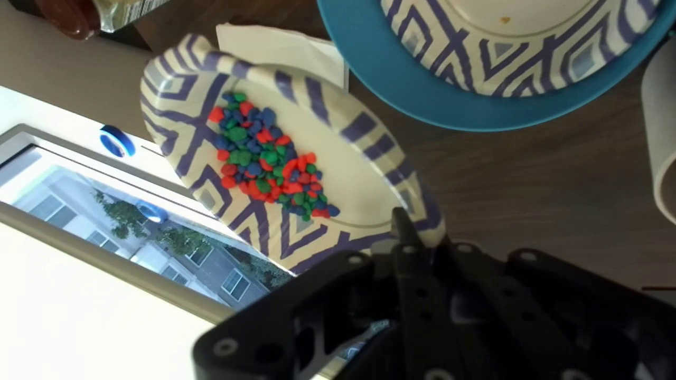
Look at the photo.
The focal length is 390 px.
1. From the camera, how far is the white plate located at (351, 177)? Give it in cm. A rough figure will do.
Estimated at 19 cm.
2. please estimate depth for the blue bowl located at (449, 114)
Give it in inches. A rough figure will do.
The depth is 9 in.
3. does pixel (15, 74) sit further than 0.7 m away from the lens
yep
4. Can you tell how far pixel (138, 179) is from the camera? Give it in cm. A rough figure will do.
The camera is 107 cm from pixel (138, 179).
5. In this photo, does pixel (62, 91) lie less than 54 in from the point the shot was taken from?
yep
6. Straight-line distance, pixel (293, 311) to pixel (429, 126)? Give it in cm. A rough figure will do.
My estimate is 28 cm.
